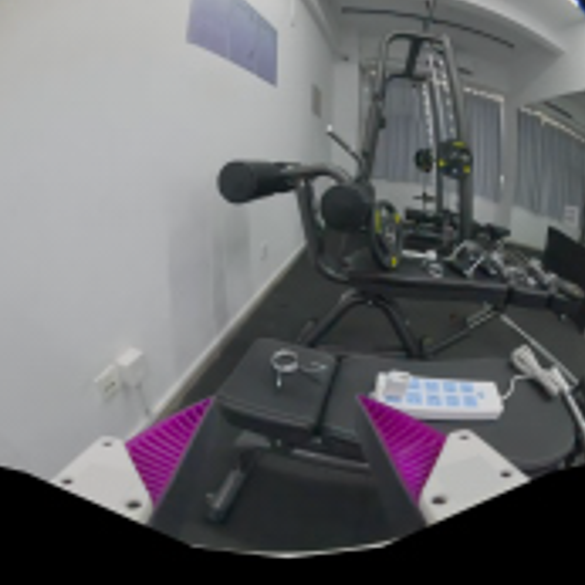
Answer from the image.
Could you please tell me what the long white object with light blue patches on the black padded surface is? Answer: A power strip
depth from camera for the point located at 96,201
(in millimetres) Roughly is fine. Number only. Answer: 638
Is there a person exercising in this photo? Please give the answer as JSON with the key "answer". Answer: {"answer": "no"}
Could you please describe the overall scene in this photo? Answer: The photo shows an indoor exercise room with black gym equipment, including a padded bench in front and a tall metal-framed machine behind it. A white power strip and a metal spring clip rest on the bench, with a pale wall to the left and grey curtains at the back. The two purple and dark fingers of a gripper are visible at the bottom.
